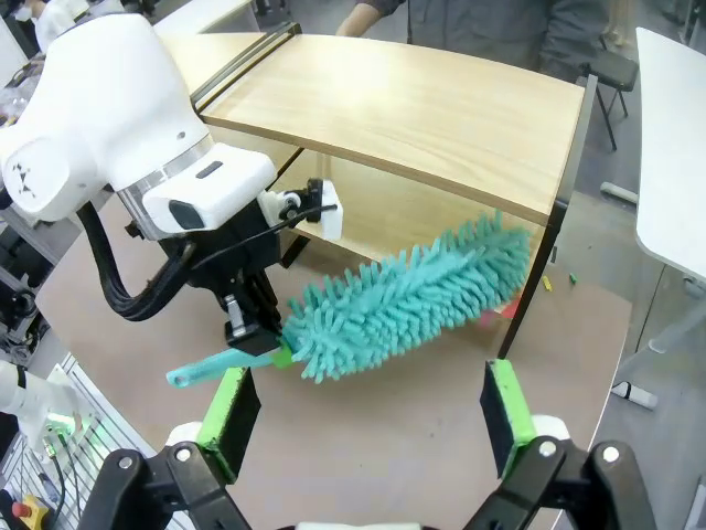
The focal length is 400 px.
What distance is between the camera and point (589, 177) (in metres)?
1.689

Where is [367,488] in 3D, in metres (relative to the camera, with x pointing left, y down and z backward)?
(-0.019, 0.297, -0.494)

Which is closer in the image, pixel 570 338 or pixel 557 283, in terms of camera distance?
pixel 570 338

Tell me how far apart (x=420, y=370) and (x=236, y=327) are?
342 mm

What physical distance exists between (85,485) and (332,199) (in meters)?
0.903

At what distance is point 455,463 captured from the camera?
49.1cm

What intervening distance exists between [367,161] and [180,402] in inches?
20.26

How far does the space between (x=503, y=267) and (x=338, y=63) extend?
0.302 m

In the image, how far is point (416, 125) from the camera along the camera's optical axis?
345 mm

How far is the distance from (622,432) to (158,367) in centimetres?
144.1

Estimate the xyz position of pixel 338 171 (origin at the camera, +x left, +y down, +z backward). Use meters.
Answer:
(0.024, -0.152, -0.585)

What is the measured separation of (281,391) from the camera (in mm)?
591

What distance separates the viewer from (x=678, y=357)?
1.172m

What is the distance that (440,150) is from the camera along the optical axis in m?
0.323

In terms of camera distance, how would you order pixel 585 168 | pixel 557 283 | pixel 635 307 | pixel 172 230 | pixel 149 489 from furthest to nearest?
pixel 585 168 → pixel 635 307 → pixel 557 283 → pixel 172 230 → pixel 149 489

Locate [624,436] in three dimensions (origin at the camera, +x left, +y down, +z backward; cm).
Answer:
(-96.0, 58.0, -109.5)

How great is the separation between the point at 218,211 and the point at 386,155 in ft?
0.523

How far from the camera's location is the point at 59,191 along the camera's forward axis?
0.212m

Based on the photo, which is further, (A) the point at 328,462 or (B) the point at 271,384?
(B) the point at 271,384

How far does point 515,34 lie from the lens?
2.261 feet

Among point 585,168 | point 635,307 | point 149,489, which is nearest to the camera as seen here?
point 149,489

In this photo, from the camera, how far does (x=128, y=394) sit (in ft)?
2.063

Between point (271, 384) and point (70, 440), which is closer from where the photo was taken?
point (271, 384)
